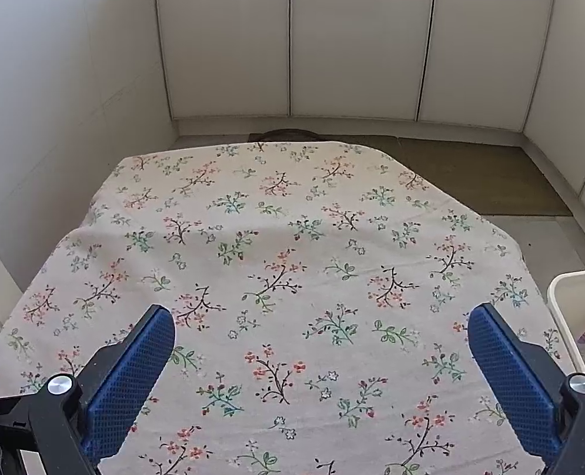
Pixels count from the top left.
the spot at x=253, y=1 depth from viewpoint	822 mm
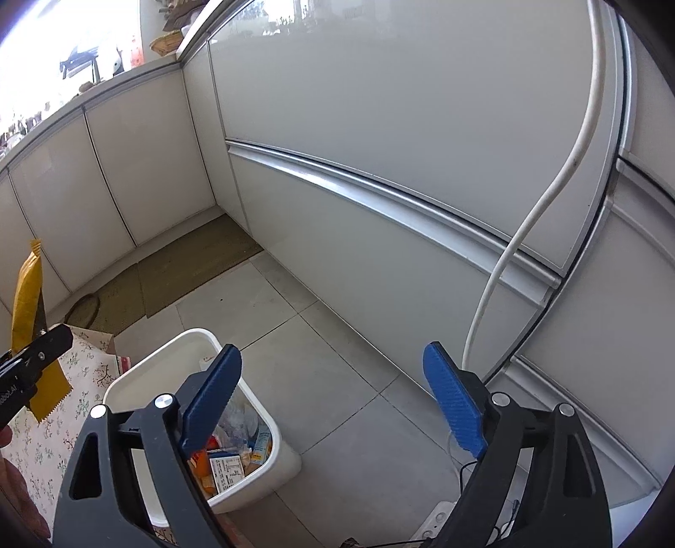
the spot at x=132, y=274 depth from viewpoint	852 mm
